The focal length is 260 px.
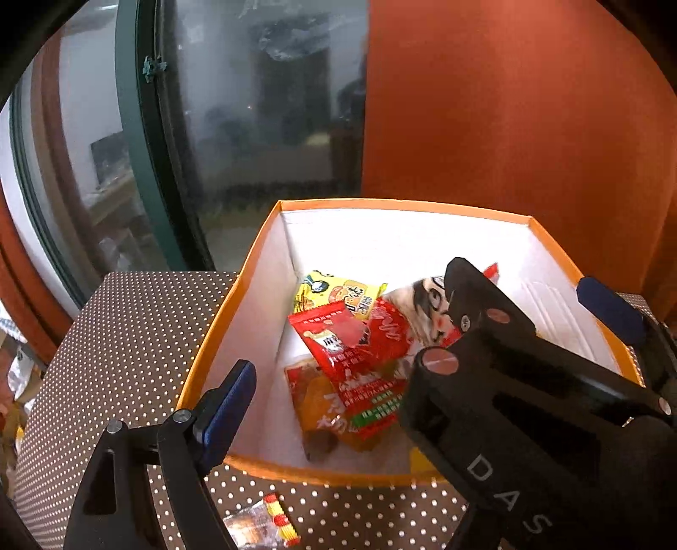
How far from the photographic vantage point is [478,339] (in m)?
0.068

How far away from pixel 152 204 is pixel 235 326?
0.492 metres

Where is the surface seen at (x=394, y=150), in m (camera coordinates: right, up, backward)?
(0.056, 0.150, -0.240)

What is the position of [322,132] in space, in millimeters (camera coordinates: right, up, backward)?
(-35, 297, -417)

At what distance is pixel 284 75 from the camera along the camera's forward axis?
1.095 feet

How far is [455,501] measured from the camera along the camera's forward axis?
0.151m

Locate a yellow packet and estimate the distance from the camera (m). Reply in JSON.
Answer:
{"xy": [339, 294], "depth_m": 0.285}

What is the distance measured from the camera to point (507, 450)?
3.6 cm

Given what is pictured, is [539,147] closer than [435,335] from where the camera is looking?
No

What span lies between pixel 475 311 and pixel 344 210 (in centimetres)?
22.5

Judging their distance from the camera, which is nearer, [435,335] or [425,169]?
[435,335]

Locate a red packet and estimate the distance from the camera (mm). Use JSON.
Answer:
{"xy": [360, 351], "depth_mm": 206}

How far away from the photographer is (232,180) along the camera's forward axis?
493mm

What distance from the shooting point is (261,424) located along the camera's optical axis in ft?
0.660

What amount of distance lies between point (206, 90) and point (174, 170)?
192 mm

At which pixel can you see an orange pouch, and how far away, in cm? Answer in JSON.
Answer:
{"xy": [322, 406], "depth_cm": 19.4}

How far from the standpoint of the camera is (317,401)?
0.652 ft

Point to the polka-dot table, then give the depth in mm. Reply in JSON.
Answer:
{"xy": [127, 339], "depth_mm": 281}

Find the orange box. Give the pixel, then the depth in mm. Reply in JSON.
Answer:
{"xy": [262, 237], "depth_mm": 228}

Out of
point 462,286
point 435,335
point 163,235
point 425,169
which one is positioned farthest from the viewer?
point 163,235

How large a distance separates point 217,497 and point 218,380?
0.434ft

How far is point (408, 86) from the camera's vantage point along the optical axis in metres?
0.185
